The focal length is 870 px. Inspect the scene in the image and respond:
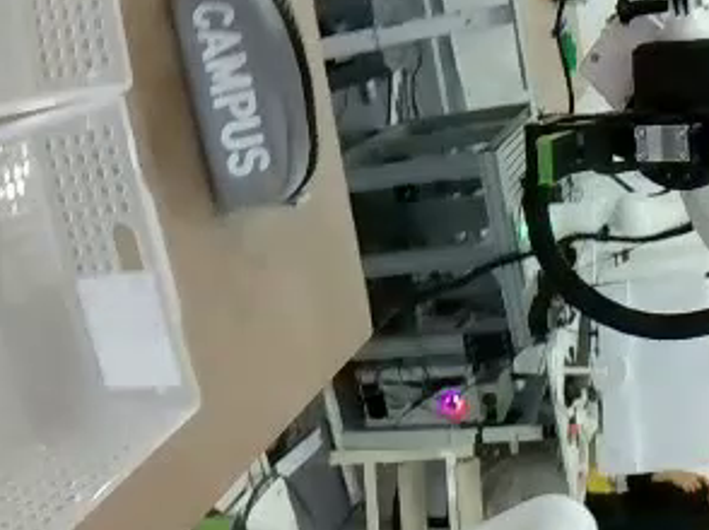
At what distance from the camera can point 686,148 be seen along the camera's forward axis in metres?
0.45

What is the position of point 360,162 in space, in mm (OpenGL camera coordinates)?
(15, 304, -2595)

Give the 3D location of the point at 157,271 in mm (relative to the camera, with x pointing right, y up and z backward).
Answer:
(-127, -4, -555)

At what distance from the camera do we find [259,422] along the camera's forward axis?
798 mm

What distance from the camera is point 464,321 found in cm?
268.8

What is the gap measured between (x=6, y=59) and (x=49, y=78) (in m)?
0.03

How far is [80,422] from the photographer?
22.22 inches

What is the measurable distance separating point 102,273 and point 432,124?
93.11 inches

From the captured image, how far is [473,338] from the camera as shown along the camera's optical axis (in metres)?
2.66

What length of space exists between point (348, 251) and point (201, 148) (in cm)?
30.7

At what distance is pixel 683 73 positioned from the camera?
1.549ft

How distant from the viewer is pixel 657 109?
479mm

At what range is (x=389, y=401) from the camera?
2855 mm

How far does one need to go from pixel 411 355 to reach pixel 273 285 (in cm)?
190.0

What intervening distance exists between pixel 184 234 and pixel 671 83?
16.14 inches

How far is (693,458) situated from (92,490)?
2359 millimetres

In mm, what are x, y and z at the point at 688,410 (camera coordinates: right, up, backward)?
(984, -441, -2444)

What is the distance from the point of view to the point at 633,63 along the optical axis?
490 mm
